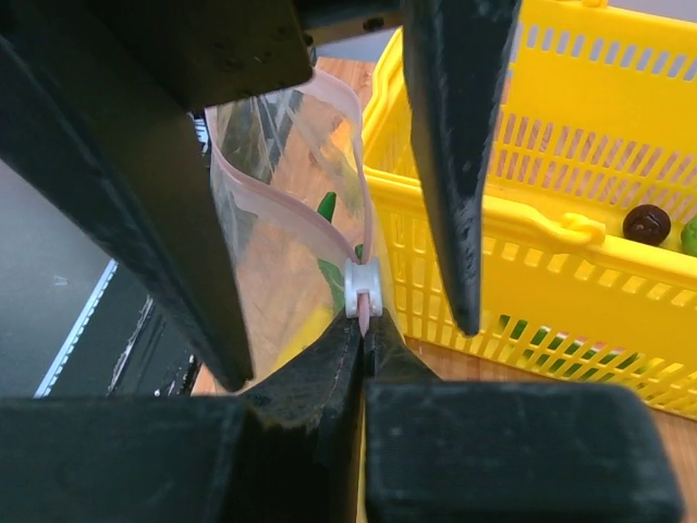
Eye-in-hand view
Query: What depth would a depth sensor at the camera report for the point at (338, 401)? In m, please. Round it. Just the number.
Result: 0.08
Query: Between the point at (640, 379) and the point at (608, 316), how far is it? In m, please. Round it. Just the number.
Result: 0.11
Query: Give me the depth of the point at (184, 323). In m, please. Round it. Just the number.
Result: 0.10
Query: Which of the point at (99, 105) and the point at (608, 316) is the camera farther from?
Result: point at (608, 316)
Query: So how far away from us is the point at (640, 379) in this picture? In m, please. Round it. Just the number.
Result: 0.38
